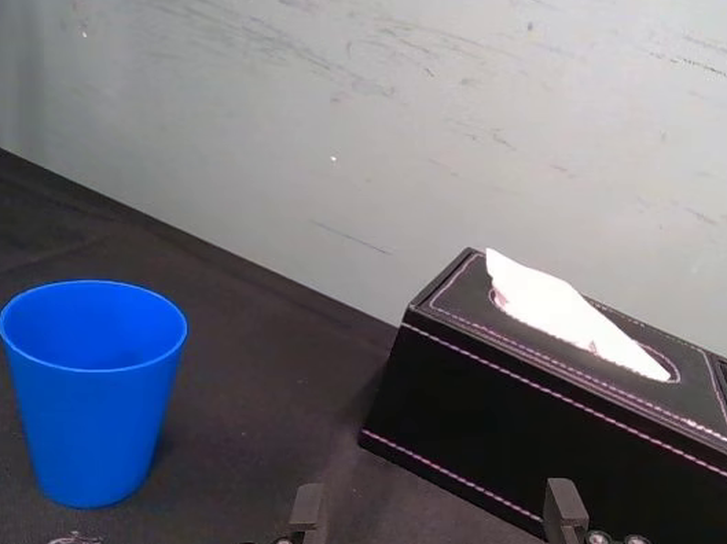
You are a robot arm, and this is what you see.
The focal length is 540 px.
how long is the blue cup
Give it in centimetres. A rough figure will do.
9 centimeters.
